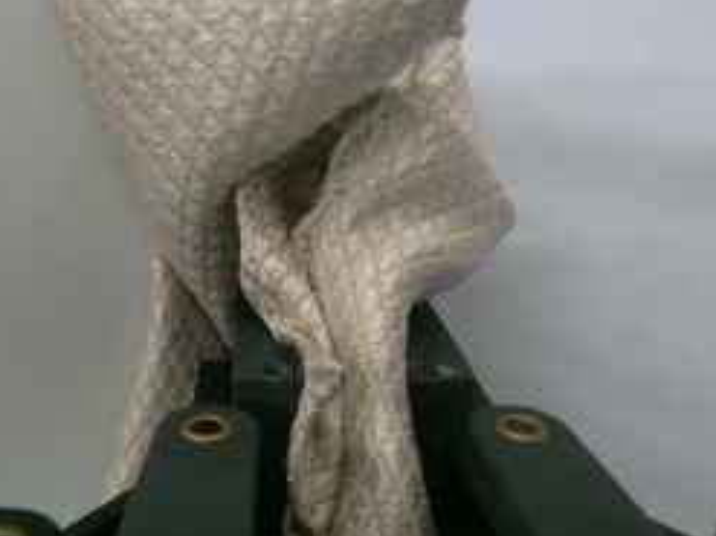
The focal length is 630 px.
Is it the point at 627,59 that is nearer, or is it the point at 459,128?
the point at 459,128

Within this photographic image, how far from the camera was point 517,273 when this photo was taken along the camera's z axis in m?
0.144

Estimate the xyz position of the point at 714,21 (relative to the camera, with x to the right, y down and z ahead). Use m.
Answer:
(0.081, -0.057, 0.159)

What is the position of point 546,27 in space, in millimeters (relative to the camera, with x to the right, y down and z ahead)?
(50, -65, 181)

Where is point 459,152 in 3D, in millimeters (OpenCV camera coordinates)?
(14, -16, 91)

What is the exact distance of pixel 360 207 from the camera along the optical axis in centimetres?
8.7

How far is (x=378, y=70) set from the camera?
0.270 feet

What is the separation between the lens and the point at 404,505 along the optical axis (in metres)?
0.073

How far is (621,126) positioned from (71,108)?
0.120 m

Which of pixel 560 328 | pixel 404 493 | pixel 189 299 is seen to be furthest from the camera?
pixel 560 328

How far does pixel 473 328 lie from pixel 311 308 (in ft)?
0.216

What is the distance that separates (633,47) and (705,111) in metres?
0.028

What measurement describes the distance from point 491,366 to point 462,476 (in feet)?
0.210

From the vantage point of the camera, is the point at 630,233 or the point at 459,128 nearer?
the point at 459,128

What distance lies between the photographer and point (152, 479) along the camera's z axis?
61 millimetres

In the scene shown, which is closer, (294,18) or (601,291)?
(294,18)

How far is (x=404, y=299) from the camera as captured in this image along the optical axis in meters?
0.085

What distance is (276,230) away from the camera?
0.287 feet

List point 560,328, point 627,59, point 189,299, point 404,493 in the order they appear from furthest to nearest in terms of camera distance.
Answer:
point 627,59 > point 560,328 > point 189,299 > point 404,493

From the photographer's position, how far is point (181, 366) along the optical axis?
0.104 m

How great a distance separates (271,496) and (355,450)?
0.012 meters

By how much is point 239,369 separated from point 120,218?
4.7 centimetres

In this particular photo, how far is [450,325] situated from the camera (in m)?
0.144
